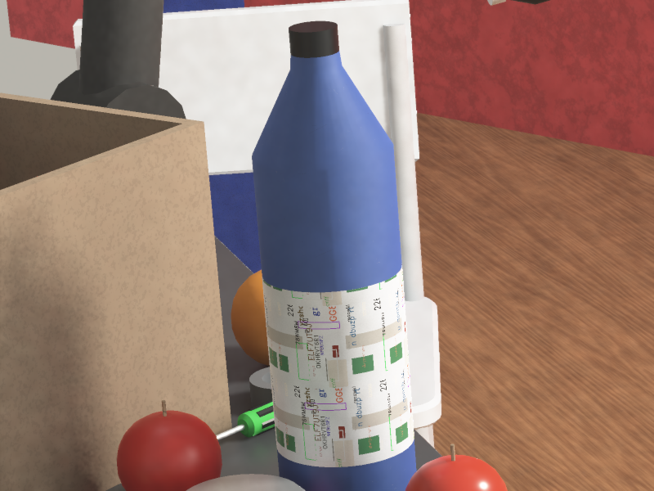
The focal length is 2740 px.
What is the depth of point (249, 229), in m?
4.581
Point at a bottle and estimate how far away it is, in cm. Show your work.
Pixel: (333, 279)
Opposite edges: (261, 263), (401, 252)
Span in pixels = √((401 - 261)² + (263 - 252)²) = 140 px
Real span ≈ 8.7 cm
Depth = focal length × real span / span in pixels = 2740 × 8.7 / 140 = 170.3 cm
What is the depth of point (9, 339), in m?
1.720
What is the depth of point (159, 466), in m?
1.731
